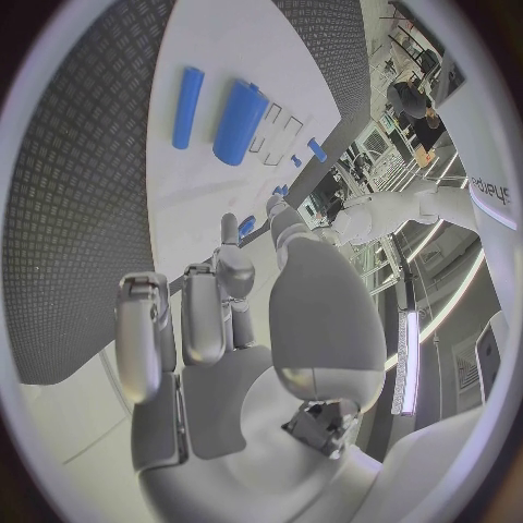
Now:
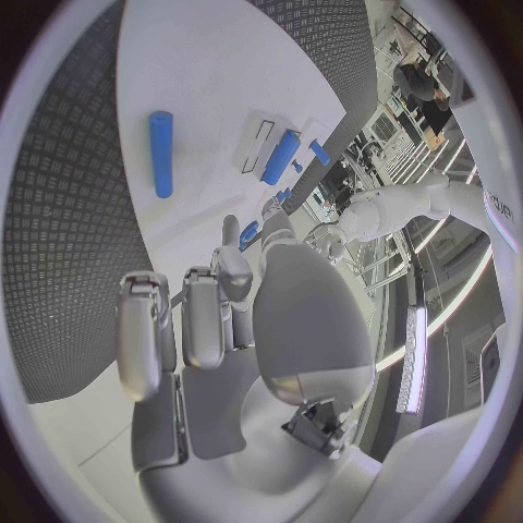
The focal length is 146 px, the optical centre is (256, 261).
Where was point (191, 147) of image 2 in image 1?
[211, 110]
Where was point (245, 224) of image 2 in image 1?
[243, 217]
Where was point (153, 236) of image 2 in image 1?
[158, 197]
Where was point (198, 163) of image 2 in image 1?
[214, 129]
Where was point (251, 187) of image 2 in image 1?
[254, 172]
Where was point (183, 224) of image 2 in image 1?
[189, 194]
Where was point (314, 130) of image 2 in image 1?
[313, 128]
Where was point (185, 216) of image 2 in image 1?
[192, 184]
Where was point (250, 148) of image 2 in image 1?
[259, 127]
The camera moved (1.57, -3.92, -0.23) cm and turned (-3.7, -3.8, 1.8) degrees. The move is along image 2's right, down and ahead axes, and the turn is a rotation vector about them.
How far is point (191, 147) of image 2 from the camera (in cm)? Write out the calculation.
Same point in image 1: (211, 110)
Lens distortion: too large to triangulate
Estimated depth ≈ 9.8 cm
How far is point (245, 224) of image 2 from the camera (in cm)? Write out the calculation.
Same point in image 1: (243, 217)
Lens distortion: too large to triangulate
Estimated depth ≈ 35.6 cm
